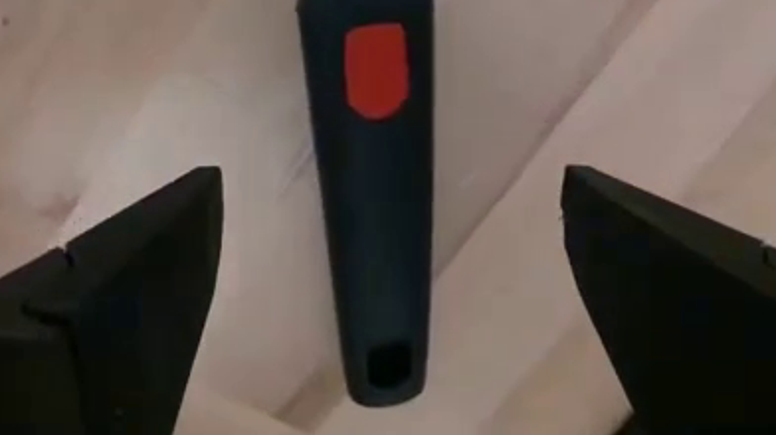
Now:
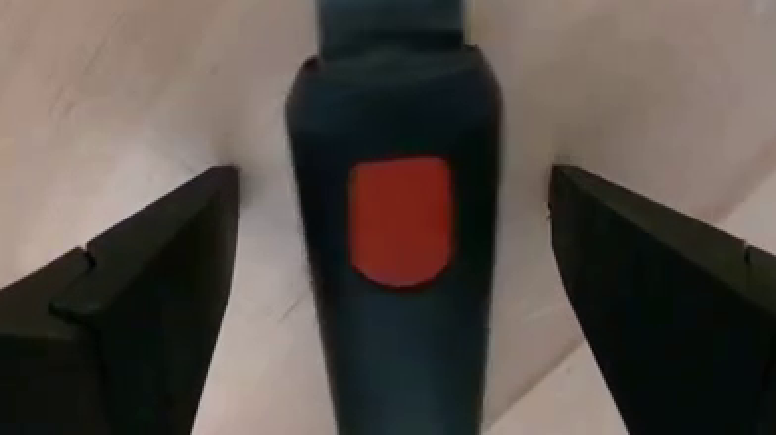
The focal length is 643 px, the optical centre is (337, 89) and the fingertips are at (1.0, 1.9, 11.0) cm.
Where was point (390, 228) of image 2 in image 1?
[376, 73]
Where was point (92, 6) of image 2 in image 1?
out of view
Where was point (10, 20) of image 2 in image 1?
out of view
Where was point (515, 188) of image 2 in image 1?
[442, 64]
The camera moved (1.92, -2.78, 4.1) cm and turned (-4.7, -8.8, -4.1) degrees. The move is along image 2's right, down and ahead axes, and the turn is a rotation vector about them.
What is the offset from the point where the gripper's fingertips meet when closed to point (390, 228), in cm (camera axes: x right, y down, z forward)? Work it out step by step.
Same point in image 1: (376, 73)
Lens distortion: small
With the camera's turn undone = (376, 73) rotated by (4.7, 8.8, 4.1) degrees = (480, 26)
Disparity in y = 26 - 228 = -202 px
Pixels from centre = 26 - 89 = -63 px
Depth = (focal length * move down - pixels from centre * move ahead) / disparity = (643 * (-2.78) - (-63) * 4.1) / (-202) = (-1787.54 - (-258.3)) / (-202) = -1529.24 / (-202) = 7.6 cm
Right of the camera = (x - centre x) * depth / focal length = (390 - 337) * 7.6 / 643 = 0.6 cm
Down from the camera = (y - centre y) * depth / focal length = (228 - 89) * 7.6 / 643 = 1.6 cm
Offset = (right, down, depth) - fingertips = (0.6, 1.6, 7.6) - (1.0, 1.9, 11.0) = (-0.4, -0.3, -3.4) cm
Is that point where the fingertips would close? maybe
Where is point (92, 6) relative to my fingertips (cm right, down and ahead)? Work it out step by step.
Same point in image 1: out of view, so can't triangulate
Depth by eye: about 9.5 cm
Right of the camera = (x - centre x) * depth / focal length = (92 - 337) * 9.5 / 643 = -3.6 cm
Down from the camera = (y - centre y) * depth / focal length = (6 - 89) * 9.5 / 643 = -1.2 cm
Offset = (right, down, depth) - fingertips = (-3.6, -1.2, 9.5) - (1.0, 1.9, 11.0) = (-4.6, -3.1, -1.5) cm
Is that point where the fingertips would close? no
